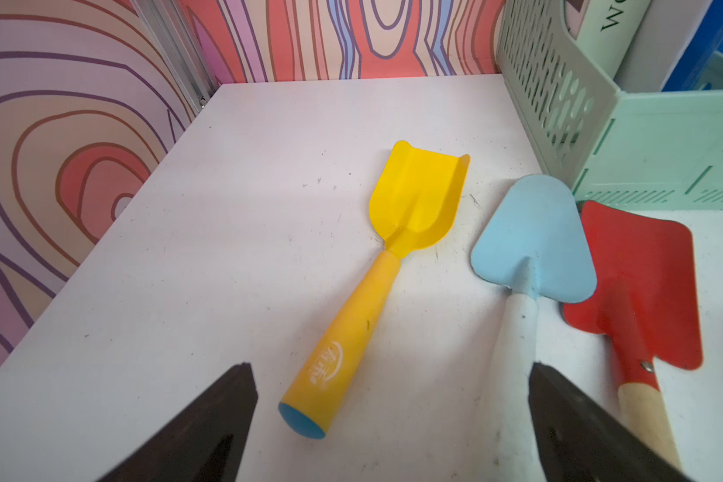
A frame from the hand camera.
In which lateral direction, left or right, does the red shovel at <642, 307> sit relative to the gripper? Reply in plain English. From what I can see, right.
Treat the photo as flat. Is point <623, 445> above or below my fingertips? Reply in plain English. Point <623, 445> appears below the fingertips in the photo.
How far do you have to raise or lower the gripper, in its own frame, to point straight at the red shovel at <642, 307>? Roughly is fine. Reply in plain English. Move the gripper 0.04 m down.
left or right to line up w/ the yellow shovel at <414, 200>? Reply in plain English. Right, no doubt.
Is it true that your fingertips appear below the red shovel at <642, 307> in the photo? Yes.
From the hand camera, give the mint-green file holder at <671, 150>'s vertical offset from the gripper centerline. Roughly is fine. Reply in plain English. Shift 0.04 m up to line up.
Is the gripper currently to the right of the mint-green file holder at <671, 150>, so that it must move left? No
